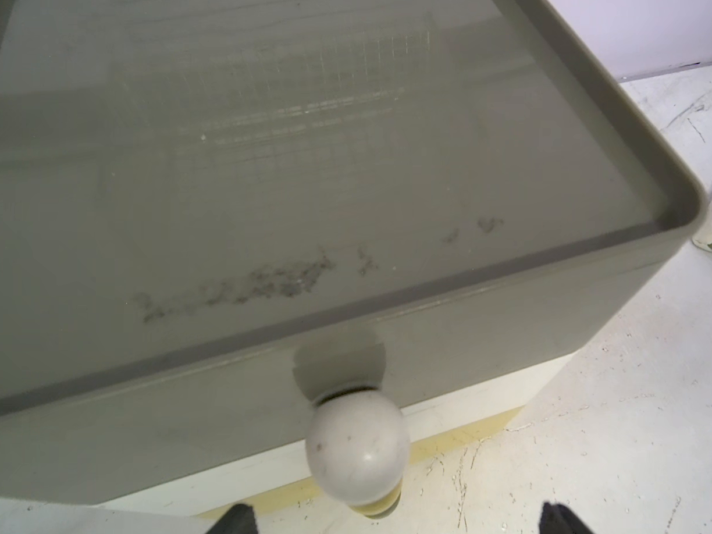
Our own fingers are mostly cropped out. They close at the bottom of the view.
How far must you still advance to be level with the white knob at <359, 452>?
1.2 cm

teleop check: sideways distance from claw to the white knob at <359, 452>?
1.1 cm left

